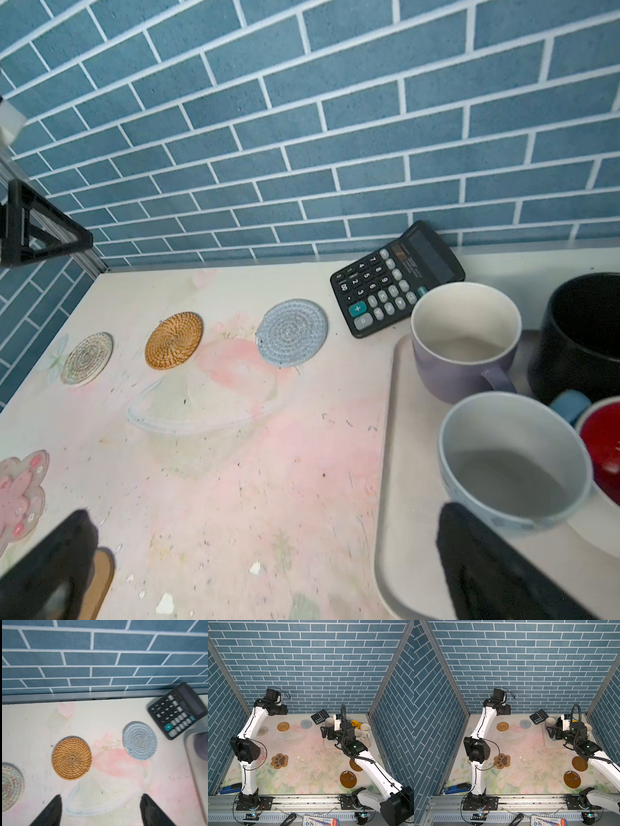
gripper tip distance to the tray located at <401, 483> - 12 in
